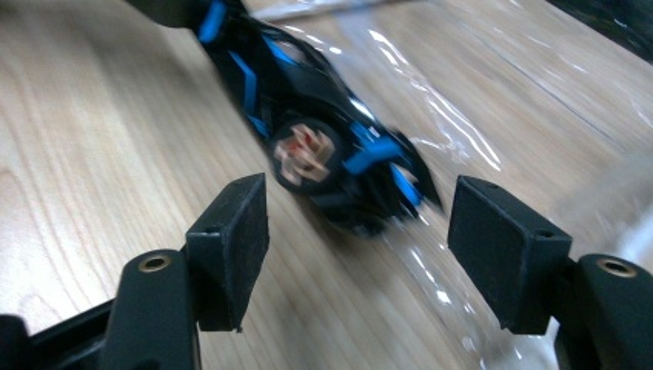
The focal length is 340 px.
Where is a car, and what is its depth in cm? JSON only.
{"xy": [347, 162], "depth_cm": 8.3}
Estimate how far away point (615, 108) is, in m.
0.252
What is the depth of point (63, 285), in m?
0.116
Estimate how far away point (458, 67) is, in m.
0.248
